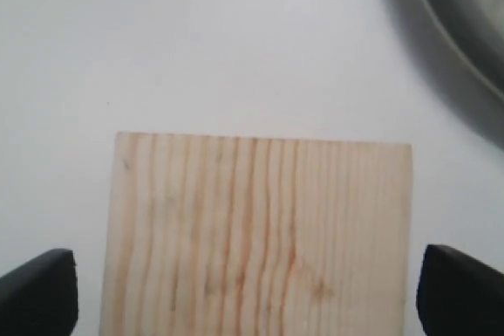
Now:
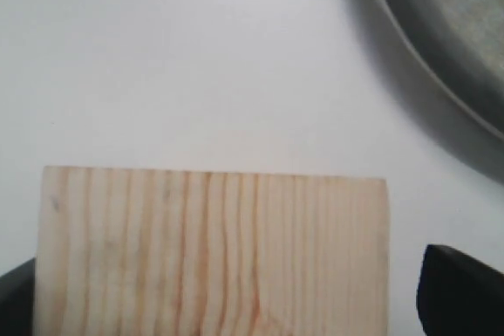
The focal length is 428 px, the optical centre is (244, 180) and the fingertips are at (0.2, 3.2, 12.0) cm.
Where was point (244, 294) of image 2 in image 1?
[283, 244]
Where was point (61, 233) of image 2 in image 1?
[130, 189]
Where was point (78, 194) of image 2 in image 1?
[145, 156]
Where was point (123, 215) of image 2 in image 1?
[182, 174]
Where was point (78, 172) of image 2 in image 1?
[146, 137]
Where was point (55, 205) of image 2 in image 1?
[126, 165]
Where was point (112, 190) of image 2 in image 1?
[173, 153]
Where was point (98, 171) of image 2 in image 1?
[162, 137]
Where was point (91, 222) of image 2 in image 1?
[155, 181]
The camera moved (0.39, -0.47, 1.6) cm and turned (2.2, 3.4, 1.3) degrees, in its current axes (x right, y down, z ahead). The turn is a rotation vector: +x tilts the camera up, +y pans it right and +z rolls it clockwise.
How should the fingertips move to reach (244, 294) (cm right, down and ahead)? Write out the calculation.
Match in image 1: (283, 244)
Lens distortion: small
With the camera's turn undone = (283, 244) rotated by (-2.2, -3.4, -1.3) degrees = (259, 260)
Shift in y = 260 - 294 = -34 px
Pixels from centre = 260 - 180 = 80 px
Depth = (focal length * move down - pixels from centre * move ahead) / shift = (428 * (-0.47) - 80 * 1.6) / (-34) = (-201.16 - 128) / (-34) = -329.16 / (-34) = 9.7 cm
Right of the camera = (x - centre x) * depth / focal length = (244 - 244) * 9.7 / 428 = 0.0 cm
Down from the camera = (y - centre y) * depth / focal length = (294 - 180) * 9.7 / 428 = 2.6 cm
Offset = (right, down, depth) - fingertips = (0.0, 2.6, 9.7) - (0.2, 3.2, 12.0) = (-0.2, -0.6, -2.3) cm
Between the fingers? maybe
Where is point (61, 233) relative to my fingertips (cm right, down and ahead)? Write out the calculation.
Match in image 1: (130, 189)
Lens distortion: small
With the camera's turn undone = (130, 189) rotated by (-2.2, -3.4, -1.3) degrees = (103, 209)
Shift in x = 103 - 61 = 42 px
Pixels from centre = 103 - 244 = -141 px
Depth = (focal length * move right - pixels from centre * move ahead) / shift = (428 * 0.39 - (-141) * 1.6) / 42 = (166.92 - (-225.6)) / 42 = 392.52 / 42 = 9.3 cm
Right of the camera = (x - centre x) * depth / focal length = (61 - 244) * 9.3 / 428 = -4.0 cm
Down from the camera = (y - centre y) * depth / focal length = (233 - 180) * 9.3 / 428 = 1.2 cm
Offset = (right, down, depth) - fingertips = (-4.0, 1.2, 9.3) - (0.2, 3.2, 12.0) = (-4.2, -2.0, -2.7) cm
Between the fingers? no
